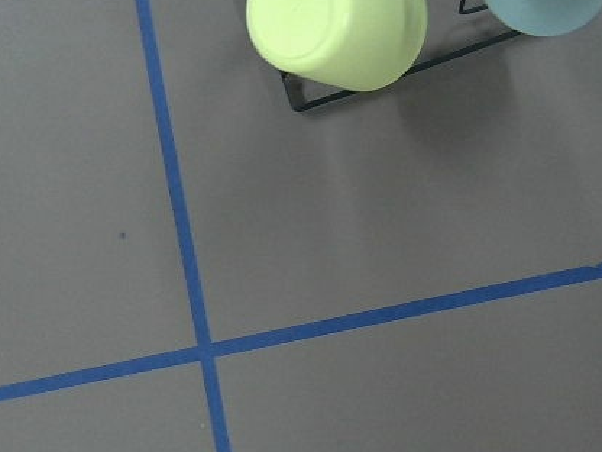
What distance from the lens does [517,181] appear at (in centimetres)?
45.2

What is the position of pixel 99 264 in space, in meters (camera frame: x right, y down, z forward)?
(-0.143, 0.027, 0.481)

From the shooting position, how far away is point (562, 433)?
0.45m

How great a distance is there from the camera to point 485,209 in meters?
0.45

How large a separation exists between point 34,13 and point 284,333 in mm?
295

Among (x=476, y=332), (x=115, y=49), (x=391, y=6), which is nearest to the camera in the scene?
(x=391, y=6)

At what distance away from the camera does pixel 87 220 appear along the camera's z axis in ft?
1.58

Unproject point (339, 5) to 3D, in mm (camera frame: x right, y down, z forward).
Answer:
(17, -100, 301)

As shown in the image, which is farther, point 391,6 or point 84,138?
point 84,138

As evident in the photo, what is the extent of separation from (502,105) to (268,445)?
0.28 m

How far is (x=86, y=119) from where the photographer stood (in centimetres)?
48.4

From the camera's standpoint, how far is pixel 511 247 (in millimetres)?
452

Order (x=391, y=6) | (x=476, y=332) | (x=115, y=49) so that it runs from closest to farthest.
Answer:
(x=391, y=6)
(x=476, y=332)
(x=115, y=49)

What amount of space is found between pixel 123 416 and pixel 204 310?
3.66 inches

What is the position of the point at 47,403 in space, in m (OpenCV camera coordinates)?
(-0.179, 0.125, 0.482)

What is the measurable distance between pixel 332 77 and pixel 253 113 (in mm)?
143

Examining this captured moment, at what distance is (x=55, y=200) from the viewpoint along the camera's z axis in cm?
48.5

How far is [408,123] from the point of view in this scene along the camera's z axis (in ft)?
1.51

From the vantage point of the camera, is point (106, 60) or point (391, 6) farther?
point (106, 60)

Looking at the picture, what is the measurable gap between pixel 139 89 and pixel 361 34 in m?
0.22

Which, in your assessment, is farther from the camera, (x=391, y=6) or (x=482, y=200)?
(x=482, y=200)

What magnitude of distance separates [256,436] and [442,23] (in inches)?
12.26

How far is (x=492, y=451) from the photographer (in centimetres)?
45.0
